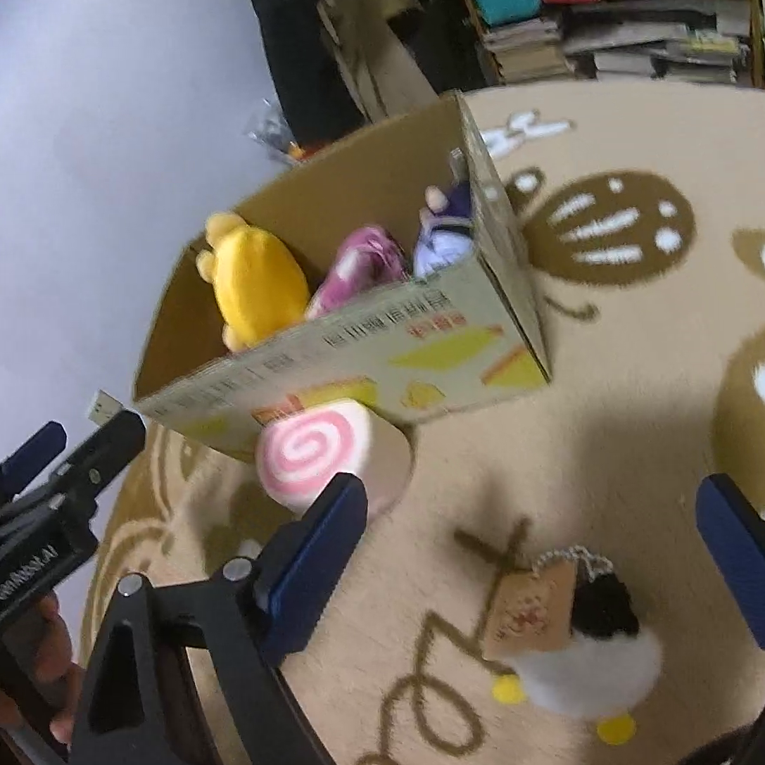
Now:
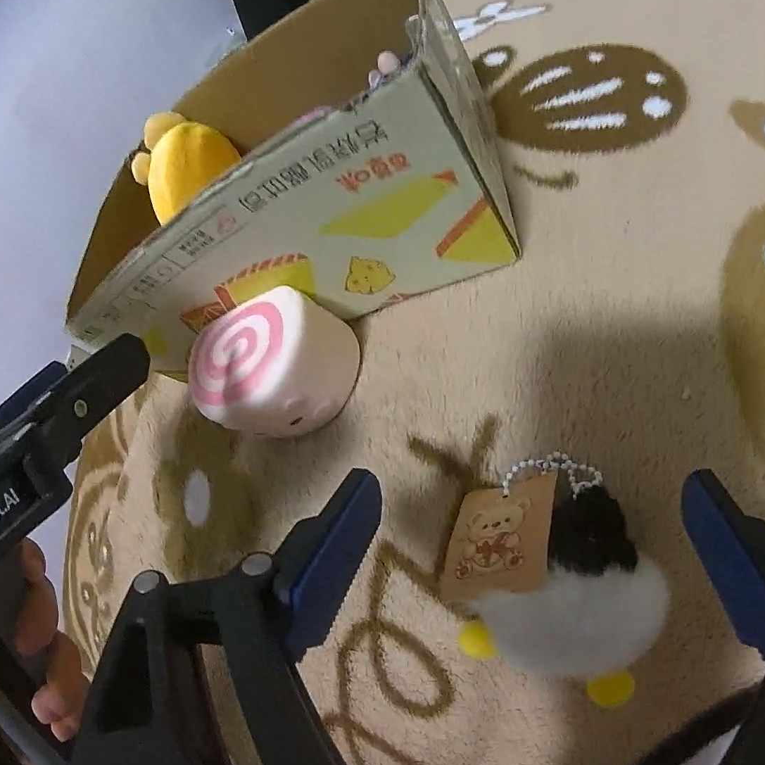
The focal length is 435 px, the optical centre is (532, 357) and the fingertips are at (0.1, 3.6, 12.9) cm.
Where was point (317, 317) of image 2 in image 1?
[380, 429]
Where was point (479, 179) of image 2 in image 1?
[520, 330]
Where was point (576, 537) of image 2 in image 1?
[592, 610]
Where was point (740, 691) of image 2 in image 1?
[727, 734]
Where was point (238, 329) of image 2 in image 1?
[309, 432]
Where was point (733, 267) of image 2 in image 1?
[727, 391]
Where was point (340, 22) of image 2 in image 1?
[390, 151]
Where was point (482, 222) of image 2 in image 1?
[521, 360]
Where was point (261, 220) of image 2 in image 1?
[339, 353]
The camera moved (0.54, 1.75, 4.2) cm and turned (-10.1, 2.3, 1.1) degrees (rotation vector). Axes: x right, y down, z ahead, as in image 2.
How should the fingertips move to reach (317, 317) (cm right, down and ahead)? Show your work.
In image 1: (380, 429)
Lens distortion: too large to triangulate
Depth ≈ 16.8 cm
Right of the camera ≈ -9.1 cm
Down from the camera ≈ -1.7 cm
From the fingertips = (right, down, depth) − fingertips = (-9.1, -1.7, 16.8) − (0.1, 3.6, 12.9) = (-9.2, -5.3, 3.9) cm
Between the fingers? no
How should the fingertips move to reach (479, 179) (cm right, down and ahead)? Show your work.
In image 1: (520, 330)
Lens distortion: too large to triangulate
Depth ≈ 14.2 cm
Right of the camera ≈ -1.8 cm
Down from the camera ≈ -6.2 cm
From the fingertips = (right, down, depth) − fingertips = (-1.8, -6.2, 14.2) − (0.1, 3.6, 12.9) = (-1.9, -9.8, 1.3) cm
Between the fingers? no
